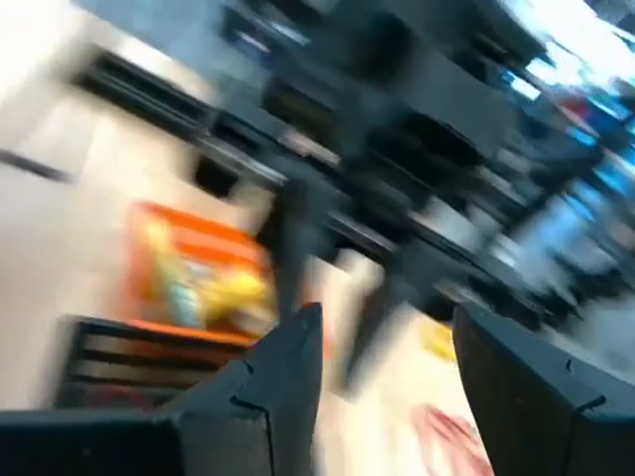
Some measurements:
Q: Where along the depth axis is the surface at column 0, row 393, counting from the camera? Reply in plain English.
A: The surface at column 0, row 393 sits about 10.0 inches away.
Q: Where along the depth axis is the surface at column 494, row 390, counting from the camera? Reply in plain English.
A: The surface at column 494, row 390 sits about 3.2 inches away.
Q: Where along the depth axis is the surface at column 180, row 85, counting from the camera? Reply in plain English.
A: The surface at column 180, row 85 sits about 22.0 inches away.
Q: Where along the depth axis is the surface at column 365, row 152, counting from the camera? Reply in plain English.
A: The surface at column 365, row 152 sits about 7.8 inches away.
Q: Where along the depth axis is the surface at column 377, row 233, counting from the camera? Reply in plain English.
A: The surface at column 377, row 233 sits about 8.3 inches away.
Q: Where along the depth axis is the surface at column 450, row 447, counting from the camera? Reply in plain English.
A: The surface at column 450, row 447 sits about 16.2 inches away.
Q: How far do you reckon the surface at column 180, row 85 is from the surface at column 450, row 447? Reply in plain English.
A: About 20.7 inches, straight-line.
